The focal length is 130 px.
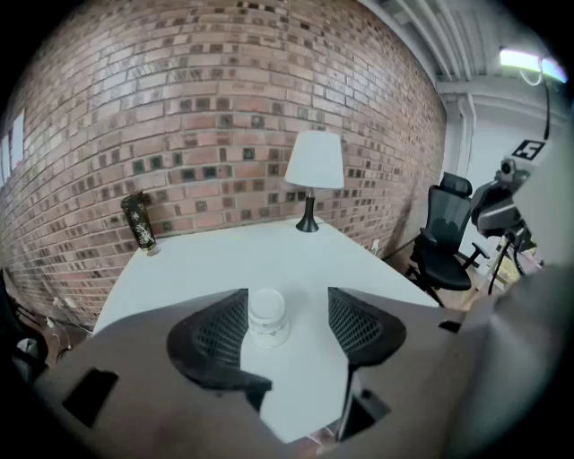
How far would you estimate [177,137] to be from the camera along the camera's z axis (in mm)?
324

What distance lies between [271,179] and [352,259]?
0.424 m

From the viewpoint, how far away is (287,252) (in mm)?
418

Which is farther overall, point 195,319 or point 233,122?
point 233,122

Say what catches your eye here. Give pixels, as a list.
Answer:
- cup (267,316)
- black office chair (446,243)

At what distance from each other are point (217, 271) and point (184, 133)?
1.502 ft

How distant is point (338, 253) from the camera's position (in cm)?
42.1

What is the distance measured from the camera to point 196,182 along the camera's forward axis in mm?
418

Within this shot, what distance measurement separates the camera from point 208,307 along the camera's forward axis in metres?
0.057

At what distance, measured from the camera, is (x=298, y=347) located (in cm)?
18.0

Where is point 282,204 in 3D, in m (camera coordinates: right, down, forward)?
(-0.026, -0.104, 0.601)

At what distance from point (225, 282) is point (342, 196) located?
0.706 meters

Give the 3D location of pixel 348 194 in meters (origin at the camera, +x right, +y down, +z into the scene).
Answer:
(0.358, -0.195, 0.748)

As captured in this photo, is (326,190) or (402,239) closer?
(326,190)

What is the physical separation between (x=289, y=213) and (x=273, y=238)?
0.194 metres

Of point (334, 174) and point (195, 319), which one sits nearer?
point (195, 319)

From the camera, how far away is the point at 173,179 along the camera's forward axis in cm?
37.7

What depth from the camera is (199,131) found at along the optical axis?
1.143 feet
